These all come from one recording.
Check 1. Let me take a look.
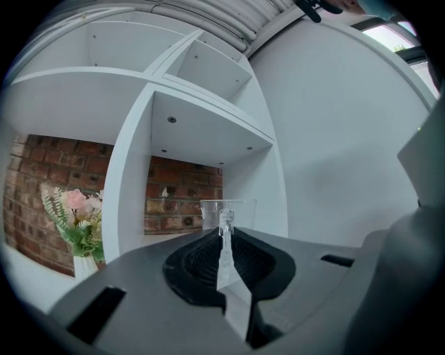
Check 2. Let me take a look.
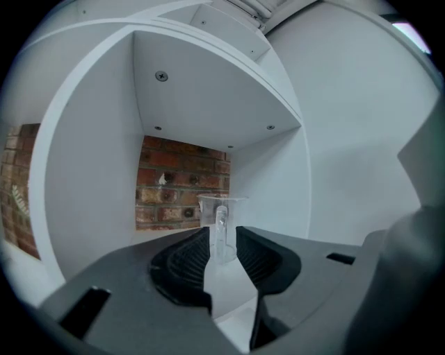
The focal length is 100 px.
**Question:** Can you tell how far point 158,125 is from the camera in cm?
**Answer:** I'd say 17.9 cm.

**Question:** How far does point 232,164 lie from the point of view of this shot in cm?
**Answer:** 33.2 cm.

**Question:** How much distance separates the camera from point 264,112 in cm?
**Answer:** Estimated at 14.4 cm.

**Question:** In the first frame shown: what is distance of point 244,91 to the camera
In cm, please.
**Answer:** Close to 35.8 cm.

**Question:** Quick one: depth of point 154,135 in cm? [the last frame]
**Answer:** I'd estimate 22.0 cm.

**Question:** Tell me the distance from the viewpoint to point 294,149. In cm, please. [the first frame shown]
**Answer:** Roughly 49.0 cm from the viewpoint.

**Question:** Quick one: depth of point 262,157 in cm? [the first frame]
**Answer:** Estimated at 26.7 cm.

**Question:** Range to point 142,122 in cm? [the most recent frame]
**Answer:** 16.3 cm or so.

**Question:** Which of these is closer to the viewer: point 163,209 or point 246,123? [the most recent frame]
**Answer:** Point 246,123 is closer.

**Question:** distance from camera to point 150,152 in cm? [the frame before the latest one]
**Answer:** Its depth is about 23.2 cm.

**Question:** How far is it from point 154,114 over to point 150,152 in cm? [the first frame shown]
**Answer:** Around 12.8 cm, point to point.

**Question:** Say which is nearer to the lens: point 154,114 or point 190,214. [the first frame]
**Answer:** Pretty sure it's point 154,114.

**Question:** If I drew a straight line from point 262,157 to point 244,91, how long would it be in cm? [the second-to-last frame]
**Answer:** 31.4 cm

